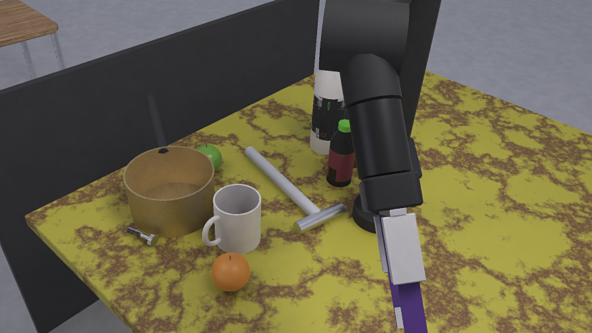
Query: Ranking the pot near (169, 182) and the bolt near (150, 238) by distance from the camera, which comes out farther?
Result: The pot
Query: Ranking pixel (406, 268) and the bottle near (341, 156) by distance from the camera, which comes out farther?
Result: The bottle near (341, 156)
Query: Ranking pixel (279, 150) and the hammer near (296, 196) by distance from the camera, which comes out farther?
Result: Pixel (279, 150)
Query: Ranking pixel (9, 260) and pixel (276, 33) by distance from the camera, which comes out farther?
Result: Pixel (276, 33)
